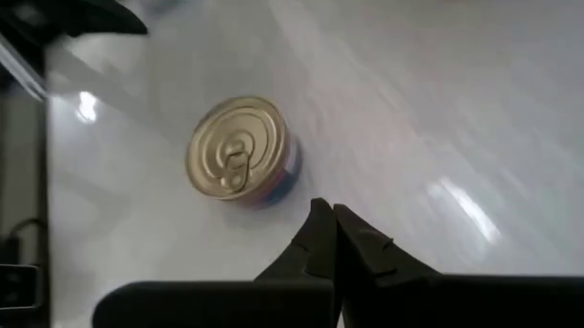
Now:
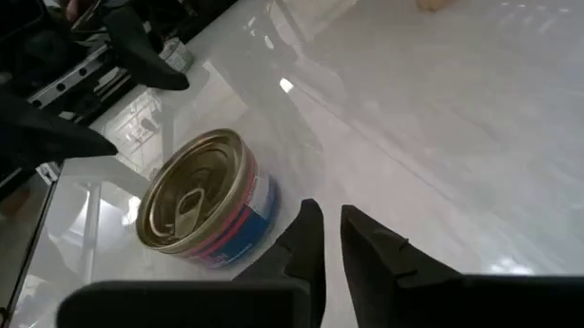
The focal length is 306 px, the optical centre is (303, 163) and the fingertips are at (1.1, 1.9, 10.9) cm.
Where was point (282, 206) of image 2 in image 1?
[304, 165]
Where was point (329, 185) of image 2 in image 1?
[343, 152]
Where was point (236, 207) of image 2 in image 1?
[277, 171]
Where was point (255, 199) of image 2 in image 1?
[289, 162]
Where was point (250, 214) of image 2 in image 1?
[285, 174]
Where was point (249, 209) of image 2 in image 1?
[285, 171]
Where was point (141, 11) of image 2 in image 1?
out of view
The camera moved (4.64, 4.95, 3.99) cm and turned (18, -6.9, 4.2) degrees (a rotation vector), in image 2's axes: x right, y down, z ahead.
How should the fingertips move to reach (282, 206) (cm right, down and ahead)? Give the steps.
Match in image 1: (304, 165)
Lens distortion: small
With the camera's turn undone = (304, 165) rotated by (-18, 6.9, -4.2) degrees = (346, 264)
Shift in x = 346 - 282 = 64 px
Pixels from centre = 346 - 303 = 43 px
Depth = (focal length * move right - pixels from centre * move ahead) / shift = (306 * 4.64 - 43 * 3.99) / 64 = (1419.84 - 171.57) / 64 = 1248.27 / 64 = 19.5 cm
Right of the camera = (x - centre x) * depth / focal length = (282 - 303) * 19.5 / 306 = -1.3 cm
Down from the camera = (y - centre y) * depth / focal length = (206 - 163) * 19.5 / 306 = 2.7 cm
From the fingertips = (right, down, depth) - fingertips = (-1.3, 2.7, 19.5) - (1.1, 1.9, 10.9) = (-2.4, 0.8, 8.6) cm
Between the fingers? no
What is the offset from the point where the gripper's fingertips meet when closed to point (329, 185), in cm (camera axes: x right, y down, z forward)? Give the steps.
Match in image 1: (343, 152)
Lens distortion: small
With the camera's turn undone = (343, 152) rotated by (-18, 6.9, -4.2) degrees = (387, 247)
Shift in y = 247 - 185 = 62 px
Pixels from centre = 247 - 163 = 84 px
Depth = (focal length * move down - pixels from centre * move ahead) / shift = (306 * 4.95 - 84 * 3.99) / 62 = (1514.7 - 335.16) / 62 = 1179.54 / 62 = 19.0 cm
Right of the camera = (x - centre x) * depth / focal length = (329 - 303) * 19.0 / 306 = 1.6 cm
Down from the camera = (y - centre y) * depth / focal length = (185 - 163) * 19.0 / 306 = 1.4 cm
From the fingertips = (right, down, depth) - fingertips = (1.6, 1.4, 19.0) - (1.1, 1.9, 10.9) = (0.5, -0.5, 8.1) cm
Between the fingers? no
